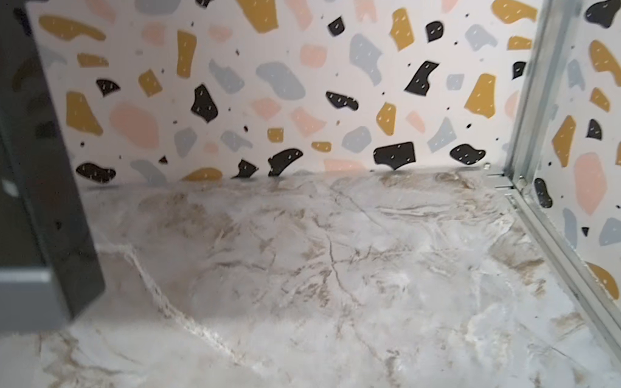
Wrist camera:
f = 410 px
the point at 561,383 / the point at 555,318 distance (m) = 0.060
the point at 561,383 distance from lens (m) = 0.275
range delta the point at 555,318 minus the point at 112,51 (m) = -0.175
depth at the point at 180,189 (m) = 0.518
